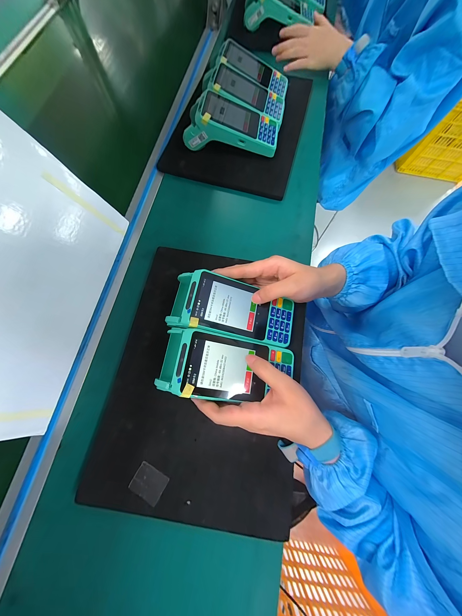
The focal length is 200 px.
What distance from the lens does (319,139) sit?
1.374 ft

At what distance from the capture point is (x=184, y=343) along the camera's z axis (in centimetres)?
22.7

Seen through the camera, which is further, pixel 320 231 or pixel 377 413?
pixel 320 231

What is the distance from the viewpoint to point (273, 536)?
0.739 feet

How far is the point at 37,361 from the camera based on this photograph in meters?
0.26

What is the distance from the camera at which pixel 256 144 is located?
356 mm

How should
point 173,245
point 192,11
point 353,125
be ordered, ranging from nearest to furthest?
point 173,245
point 353,125
point 192,11

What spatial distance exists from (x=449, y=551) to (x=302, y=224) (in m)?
0.39

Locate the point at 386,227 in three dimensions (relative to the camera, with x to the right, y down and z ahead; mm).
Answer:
(1196, -620, 1513)

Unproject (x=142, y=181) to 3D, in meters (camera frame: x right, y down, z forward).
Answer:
(-0.167, -0.237, 0.369)

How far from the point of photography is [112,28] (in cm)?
92.6

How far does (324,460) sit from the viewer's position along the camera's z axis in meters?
0.21

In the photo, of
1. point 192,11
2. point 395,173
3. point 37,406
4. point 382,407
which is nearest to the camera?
point 382,407

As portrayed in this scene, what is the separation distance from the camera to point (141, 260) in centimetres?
32.1

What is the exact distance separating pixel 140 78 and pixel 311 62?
1362 millimetres

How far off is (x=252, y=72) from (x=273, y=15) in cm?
24.1

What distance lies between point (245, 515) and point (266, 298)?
258 millimetres

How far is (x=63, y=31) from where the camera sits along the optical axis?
526mm

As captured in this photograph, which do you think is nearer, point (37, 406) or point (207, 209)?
point (37, 406)

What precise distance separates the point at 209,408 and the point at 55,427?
211mm

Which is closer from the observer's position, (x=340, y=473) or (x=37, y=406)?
(x=340, y=473)

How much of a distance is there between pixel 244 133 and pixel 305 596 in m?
1.22

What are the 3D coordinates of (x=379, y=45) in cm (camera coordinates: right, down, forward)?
(30.3, -53.3, 40.0)
